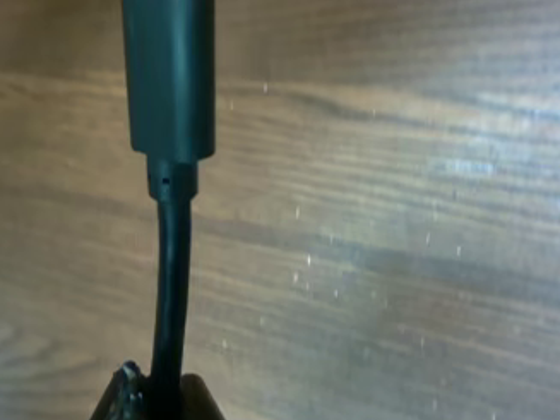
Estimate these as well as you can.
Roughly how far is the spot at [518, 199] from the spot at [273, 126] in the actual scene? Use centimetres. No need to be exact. About 11cm.
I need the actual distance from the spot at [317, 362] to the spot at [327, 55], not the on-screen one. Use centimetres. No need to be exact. About 15cm.
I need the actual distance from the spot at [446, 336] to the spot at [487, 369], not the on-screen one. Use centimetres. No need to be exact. About 2cm.
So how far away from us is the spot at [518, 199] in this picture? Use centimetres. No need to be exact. About 25cm.
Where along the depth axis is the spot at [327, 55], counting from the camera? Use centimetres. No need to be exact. About 27cm.
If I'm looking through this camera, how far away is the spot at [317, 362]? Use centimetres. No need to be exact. About 27cm.
